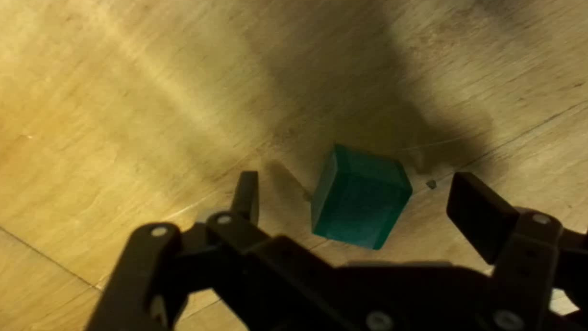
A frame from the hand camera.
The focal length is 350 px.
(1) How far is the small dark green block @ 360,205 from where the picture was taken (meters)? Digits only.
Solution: 0.159
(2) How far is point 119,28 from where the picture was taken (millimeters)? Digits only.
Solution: 160
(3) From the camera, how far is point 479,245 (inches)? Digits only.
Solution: 5.4
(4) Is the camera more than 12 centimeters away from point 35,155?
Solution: Yes
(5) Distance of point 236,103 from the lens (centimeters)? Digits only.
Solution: 17.4
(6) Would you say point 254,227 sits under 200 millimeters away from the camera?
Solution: Yes
